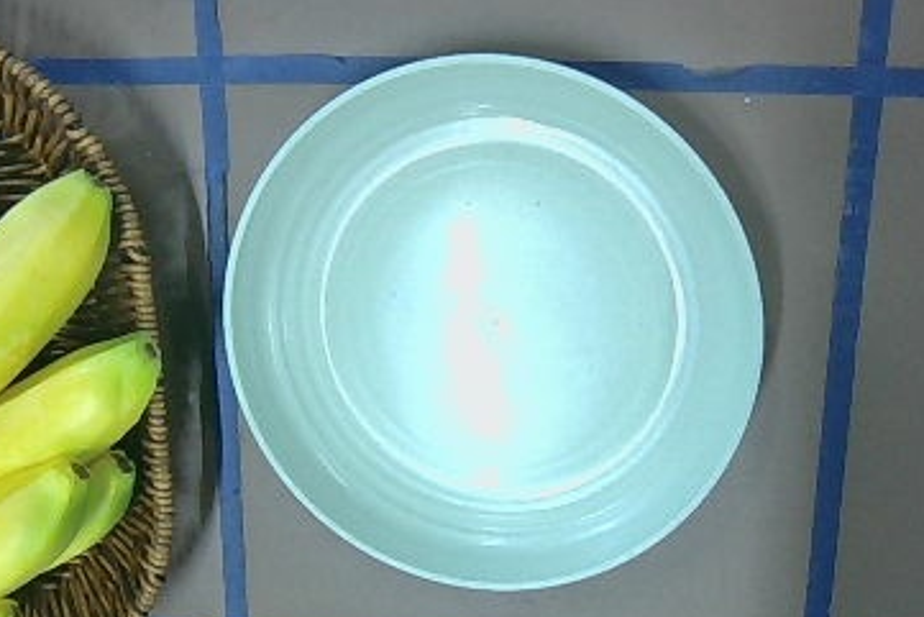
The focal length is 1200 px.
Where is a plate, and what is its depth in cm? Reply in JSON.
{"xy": [490, 311], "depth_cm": 44.7}
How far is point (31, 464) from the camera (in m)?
0.429
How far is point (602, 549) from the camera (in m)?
0.451
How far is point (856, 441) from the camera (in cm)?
44.6
